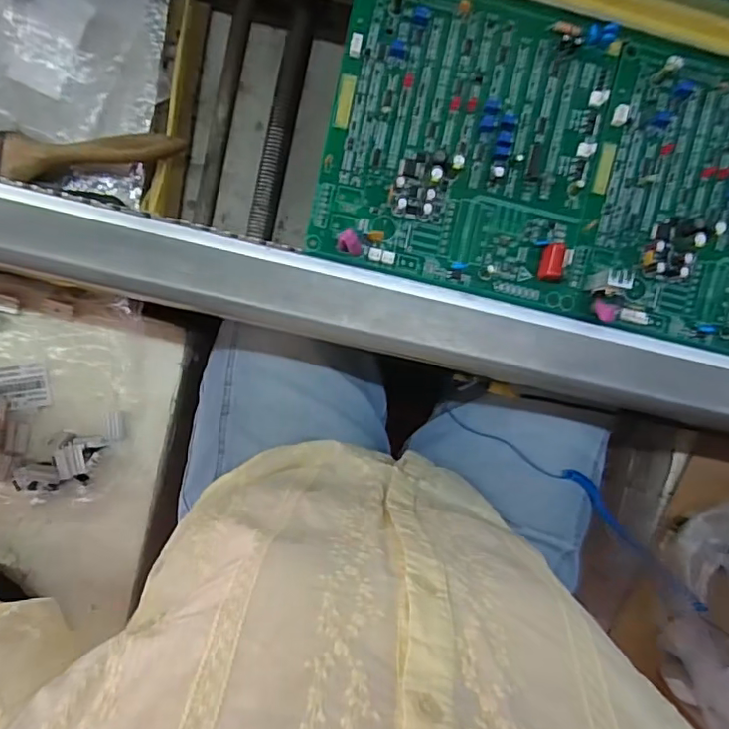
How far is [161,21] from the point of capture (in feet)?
1.481

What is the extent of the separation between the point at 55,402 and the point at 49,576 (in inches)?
7.69

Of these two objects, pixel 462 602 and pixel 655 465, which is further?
pixel 655 465

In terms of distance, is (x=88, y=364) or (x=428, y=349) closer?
(x=428, y=349)

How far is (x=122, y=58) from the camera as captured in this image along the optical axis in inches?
17.17

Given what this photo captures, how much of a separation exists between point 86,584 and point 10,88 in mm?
464

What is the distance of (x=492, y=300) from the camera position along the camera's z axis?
0.385 m

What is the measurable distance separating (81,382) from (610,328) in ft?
1.658

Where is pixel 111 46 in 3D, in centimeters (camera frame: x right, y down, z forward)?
(-19.0, -23.3, 43.4)

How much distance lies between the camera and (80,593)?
56.7 centimetres

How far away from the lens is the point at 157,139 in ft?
1.393

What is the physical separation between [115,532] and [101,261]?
0.336m

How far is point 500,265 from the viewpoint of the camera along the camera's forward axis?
0.390 meters

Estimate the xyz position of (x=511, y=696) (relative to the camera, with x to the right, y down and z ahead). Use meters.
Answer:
(0.065, 0.148, 0.231)

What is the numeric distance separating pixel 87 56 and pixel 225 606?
1.356 ft

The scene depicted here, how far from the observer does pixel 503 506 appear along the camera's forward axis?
514mm

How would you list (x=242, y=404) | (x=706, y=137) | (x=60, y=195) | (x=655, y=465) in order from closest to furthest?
(x=60, y=195), (x=706, y=137), (x=242, y=404), (x=655, y=465)

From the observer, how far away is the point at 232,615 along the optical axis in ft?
0.812

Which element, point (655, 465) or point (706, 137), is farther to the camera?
point (655, 465)

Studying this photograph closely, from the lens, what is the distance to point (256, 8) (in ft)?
1.490

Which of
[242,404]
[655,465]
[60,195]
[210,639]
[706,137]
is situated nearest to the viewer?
[210,639]

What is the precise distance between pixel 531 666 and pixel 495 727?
0.126ft

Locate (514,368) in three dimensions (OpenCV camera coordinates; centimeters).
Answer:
(10.2, 0.7, 38.0)
